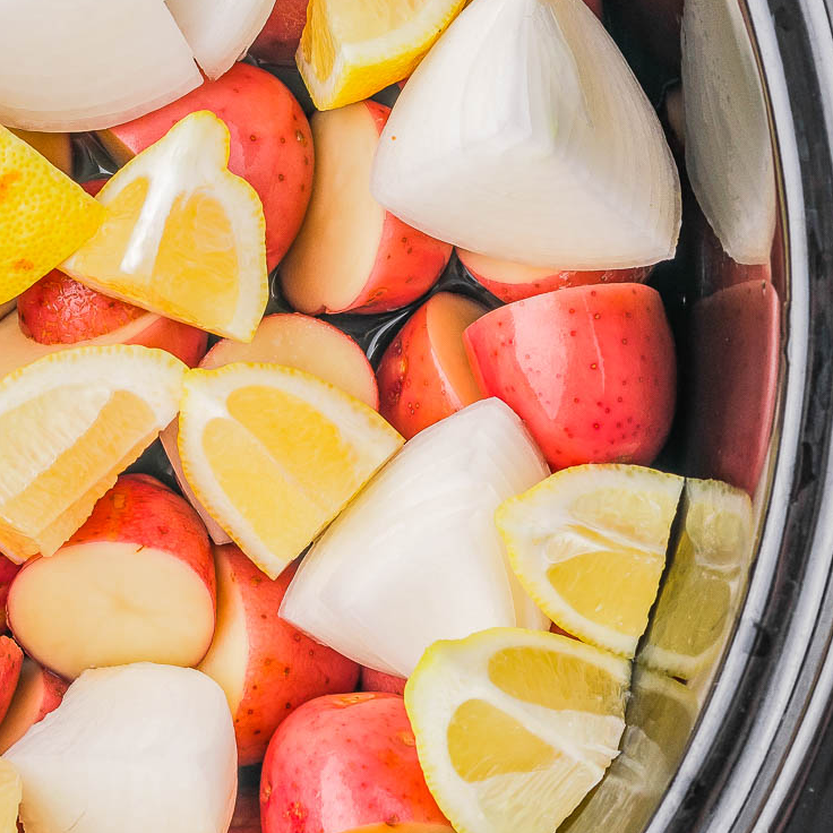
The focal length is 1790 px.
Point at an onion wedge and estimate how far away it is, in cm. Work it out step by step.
Location: (531, 137)
Edge pixels: (445, 32), (636, 264)
Span in the image = √((636 - 445)² + (264 - 32)²) = 301 px
True span ≈ 5.9 cm
Distance from the camera = focal length × true span / span in the image = 1790 × 5.9 / 301 = 35.1 cm
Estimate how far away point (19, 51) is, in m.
0.363
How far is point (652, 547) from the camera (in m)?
0.352
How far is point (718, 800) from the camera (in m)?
0.309
